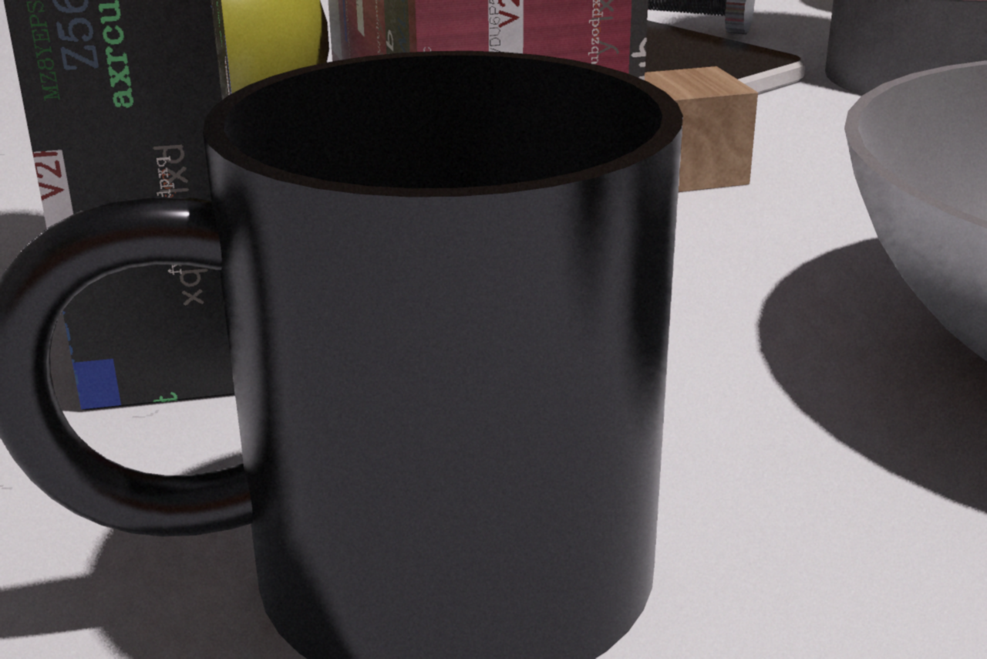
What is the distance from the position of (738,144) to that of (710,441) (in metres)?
0.15

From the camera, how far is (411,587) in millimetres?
181

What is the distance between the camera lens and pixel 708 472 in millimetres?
244

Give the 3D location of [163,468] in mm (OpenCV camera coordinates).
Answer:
(-67, 28, 247)

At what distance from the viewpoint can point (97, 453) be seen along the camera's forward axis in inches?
7.67

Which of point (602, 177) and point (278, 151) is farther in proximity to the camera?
point (278, 151)

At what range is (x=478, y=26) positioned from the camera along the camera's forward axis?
0.33 meters

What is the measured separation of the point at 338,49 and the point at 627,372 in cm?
28.7

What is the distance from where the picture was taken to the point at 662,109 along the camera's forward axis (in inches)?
7.20

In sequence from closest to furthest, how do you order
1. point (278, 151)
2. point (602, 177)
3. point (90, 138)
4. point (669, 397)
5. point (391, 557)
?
point (602, 177)
point (391, 557)
point (278, 151)
point (90, 138)
point (669, 397)

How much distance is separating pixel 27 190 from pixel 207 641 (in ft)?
0.77

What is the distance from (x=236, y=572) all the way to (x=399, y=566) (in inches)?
2.00

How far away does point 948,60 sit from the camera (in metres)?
0.45

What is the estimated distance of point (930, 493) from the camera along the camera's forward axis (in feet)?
0.78

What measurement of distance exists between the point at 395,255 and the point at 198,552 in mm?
93

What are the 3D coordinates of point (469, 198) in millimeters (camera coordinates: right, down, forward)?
(-3, -16, 152)

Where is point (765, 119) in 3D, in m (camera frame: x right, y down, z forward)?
(0.099, -0.077, 0.447)

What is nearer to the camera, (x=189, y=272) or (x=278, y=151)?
(x=278, y=151)

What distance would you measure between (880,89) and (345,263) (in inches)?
7.43

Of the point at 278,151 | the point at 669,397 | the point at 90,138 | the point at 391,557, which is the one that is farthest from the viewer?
the point at 669,397

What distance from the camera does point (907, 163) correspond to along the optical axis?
12.04 inches

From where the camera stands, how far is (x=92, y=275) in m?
0.18

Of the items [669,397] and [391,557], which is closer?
[391,557]
